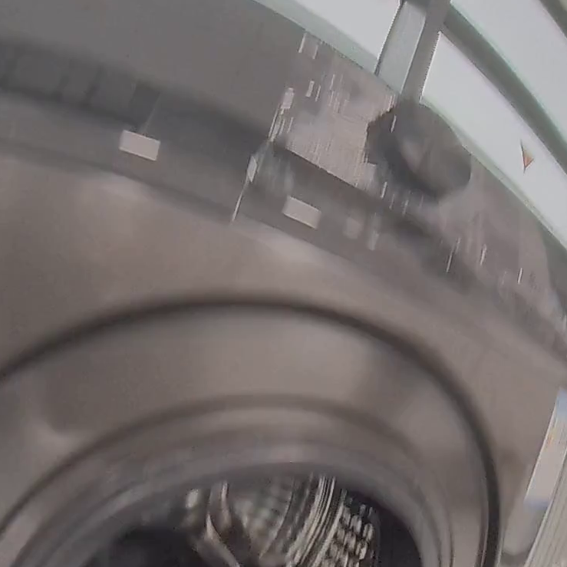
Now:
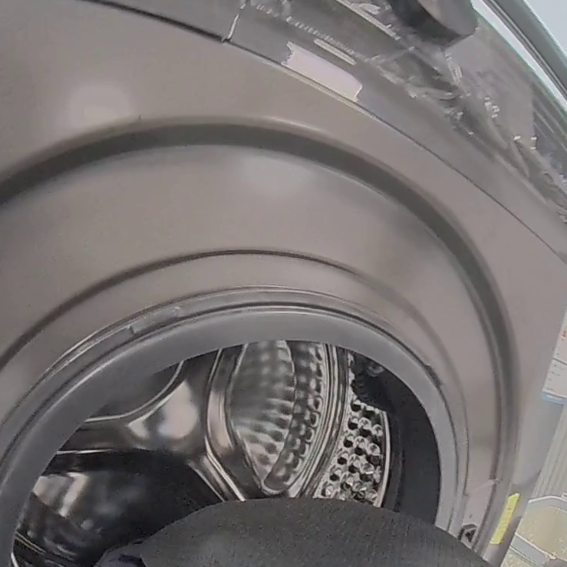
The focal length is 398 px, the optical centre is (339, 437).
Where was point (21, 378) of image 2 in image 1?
[50, 506]
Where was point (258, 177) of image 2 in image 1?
[261, 337]
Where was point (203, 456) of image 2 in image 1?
[204, 532]
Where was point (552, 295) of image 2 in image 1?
[536, 409]
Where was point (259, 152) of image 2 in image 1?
[263, 314]
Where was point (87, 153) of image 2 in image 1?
[110, 320]
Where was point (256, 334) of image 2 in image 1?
[254, 474]
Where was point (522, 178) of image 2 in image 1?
[509, 310]
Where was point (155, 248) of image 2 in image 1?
[169, 401]
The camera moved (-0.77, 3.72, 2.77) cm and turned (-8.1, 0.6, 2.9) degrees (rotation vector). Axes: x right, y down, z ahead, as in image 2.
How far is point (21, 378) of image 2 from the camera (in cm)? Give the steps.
In image 1: (50, 506)
Lens distortion: too large to triangulate
Depth ≈ 12.3 cm
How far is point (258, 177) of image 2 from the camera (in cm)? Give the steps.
In image 1: (261, 337)
Lens distortion: too large to triangulate
Depth ≈ 14.4 cm
